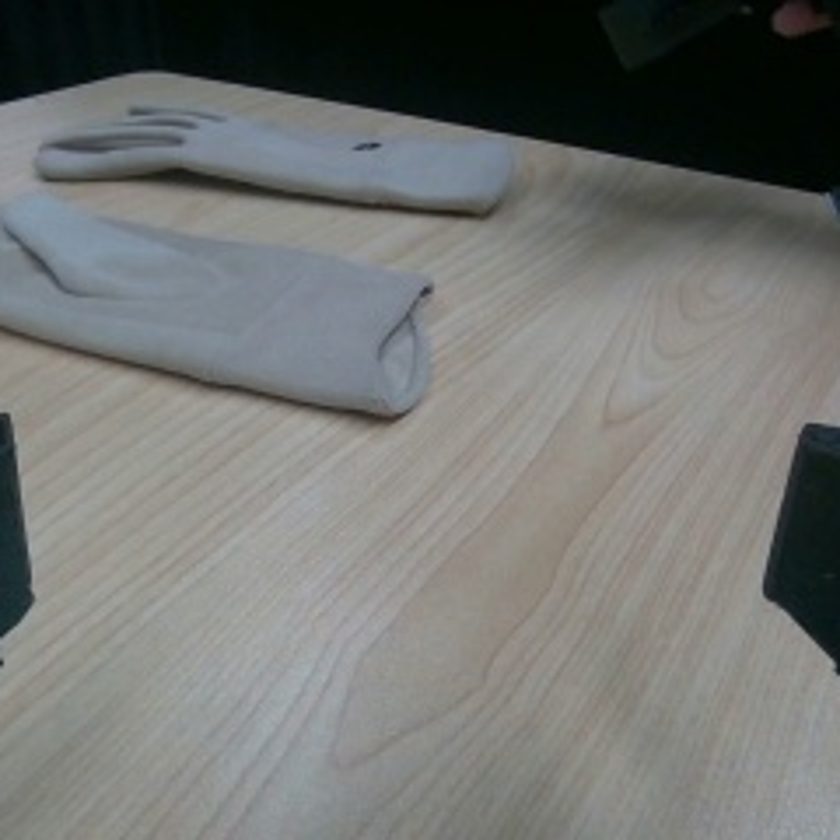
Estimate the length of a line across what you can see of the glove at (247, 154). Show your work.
Physical size ≈ 23.7 cm
Edges: (52, 138), (509, 176)
Size in the image = sqrt((509 - 52)^2 + (176 - 138)^2) = 459 px
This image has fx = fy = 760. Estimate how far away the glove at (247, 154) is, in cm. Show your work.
Depth = focal length * physical size / size in the image = 760 * 23.7 / 459 = 39.2 cm
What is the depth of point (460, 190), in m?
0.346
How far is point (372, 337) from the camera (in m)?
0.252
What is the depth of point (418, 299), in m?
0.271
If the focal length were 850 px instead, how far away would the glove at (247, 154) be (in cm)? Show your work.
Depth = focal length * physical size / size in the image = 850 * 23.7 / 459 = 43.9 cm
